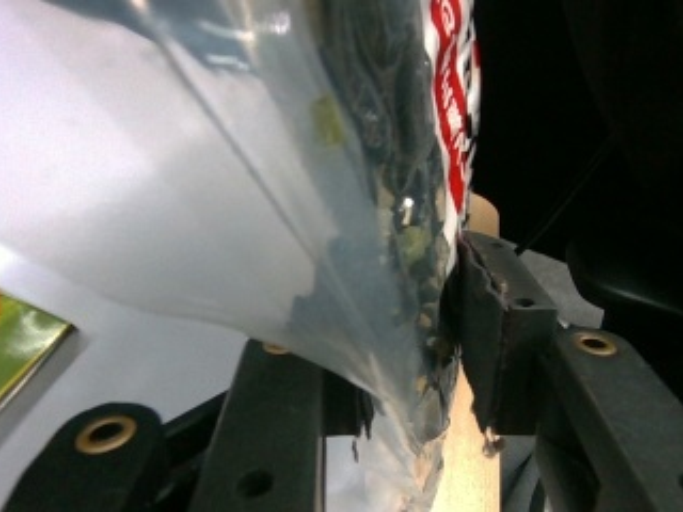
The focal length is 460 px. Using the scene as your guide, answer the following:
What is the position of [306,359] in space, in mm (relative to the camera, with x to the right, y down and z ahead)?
(-5, 16, 70)

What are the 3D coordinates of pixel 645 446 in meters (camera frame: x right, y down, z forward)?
(0.033, 0.021, 0.048)

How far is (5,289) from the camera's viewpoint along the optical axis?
8.73 inches

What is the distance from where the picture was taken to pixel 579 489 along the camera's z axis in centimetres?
6.3

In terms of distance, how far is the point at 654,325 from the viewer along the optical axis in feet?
1.064

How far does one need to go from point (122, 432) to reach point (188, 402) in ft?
0.514

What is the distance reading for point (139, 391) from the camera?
202 mm

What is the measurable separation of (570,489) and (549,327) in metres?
0.024

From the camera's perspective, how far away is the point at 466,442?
0.248 m

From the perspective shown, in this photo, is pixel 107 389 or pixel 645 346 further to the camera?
pixel 645 346

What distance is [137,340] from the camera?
0.220 m

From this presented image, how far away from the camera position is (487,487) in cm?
23.2

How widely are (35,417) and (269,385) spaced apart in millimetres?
167

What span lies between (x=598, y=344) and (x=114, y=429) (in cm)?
7.0

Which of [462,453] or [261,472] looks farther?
[462,453]

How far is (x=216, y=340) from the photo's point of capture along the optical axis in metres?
0.230

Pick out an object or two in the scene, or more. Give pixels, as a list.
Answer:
- bag (387,214)

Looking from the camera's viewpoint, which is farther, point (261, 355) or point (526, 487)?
point (526, 487)
